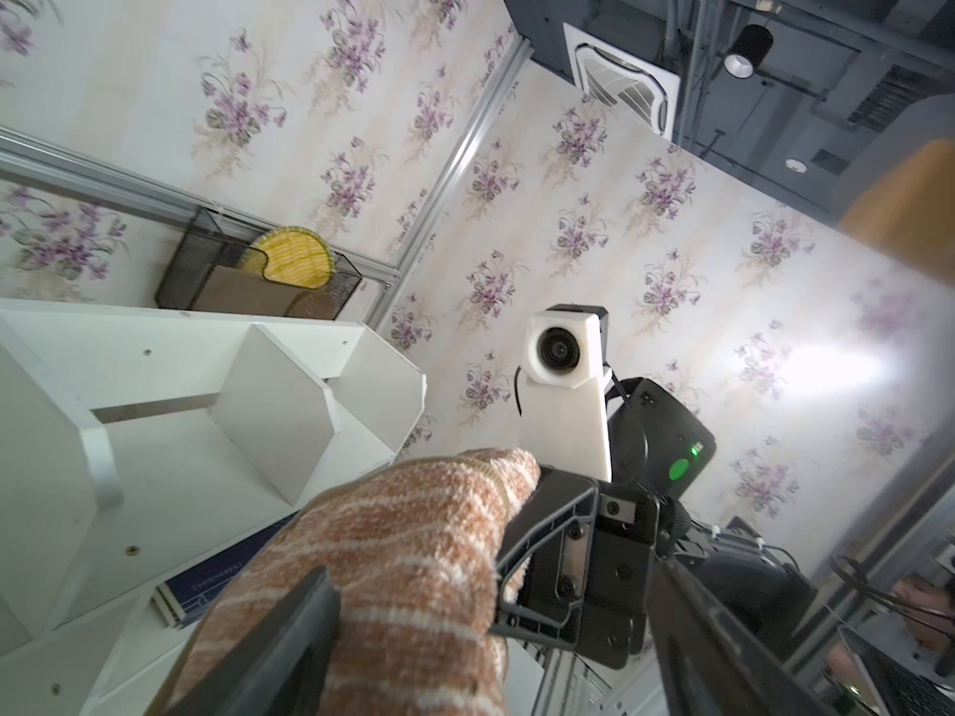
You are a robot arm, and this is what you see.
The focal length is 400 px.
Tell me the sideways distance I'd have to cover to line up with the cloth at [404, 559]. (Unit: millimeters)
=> About 24 millimeters left.
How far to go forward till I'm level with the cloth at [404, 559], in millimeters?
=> 6 millimeters in the pointing direction.
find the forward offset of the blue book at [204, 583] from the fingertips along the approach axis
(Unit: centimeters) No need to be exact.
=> Roughly 17 centimeters ahead of the tips.
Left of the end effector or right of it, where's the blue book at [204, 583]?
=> For the blue book at [204, 583], it's left.
